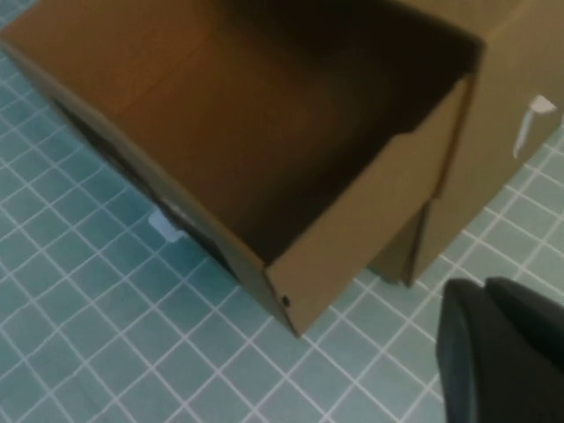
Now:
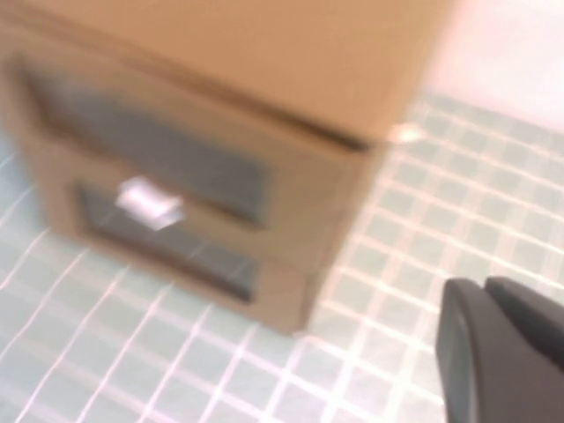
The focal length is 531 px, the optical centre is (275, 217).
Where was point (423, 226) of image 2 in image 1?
out of view
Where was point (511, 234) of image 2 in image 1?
out of view
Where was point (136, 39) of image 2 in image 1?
out of view
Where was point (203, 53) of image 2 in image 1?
out of view
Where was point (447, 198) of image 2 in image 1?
out of view
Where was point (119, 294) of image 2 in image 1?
hidden
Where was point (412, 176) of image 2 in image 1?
out of view
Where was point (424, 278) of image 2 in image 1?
out of view
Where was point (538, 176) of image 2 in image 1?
out of view
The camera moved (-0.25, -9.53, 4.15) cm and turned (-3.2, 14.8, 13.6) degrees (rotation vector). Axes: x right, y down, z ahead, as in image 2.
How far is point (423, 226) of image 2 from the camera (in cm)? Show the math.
In image 1: out of view, so can't triangulate
Depth ~ 58.5 cm
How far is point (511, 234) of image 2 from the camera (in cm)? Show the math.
In image 1: out of view, so can't triangulate
Depth ~ 58.0 cm
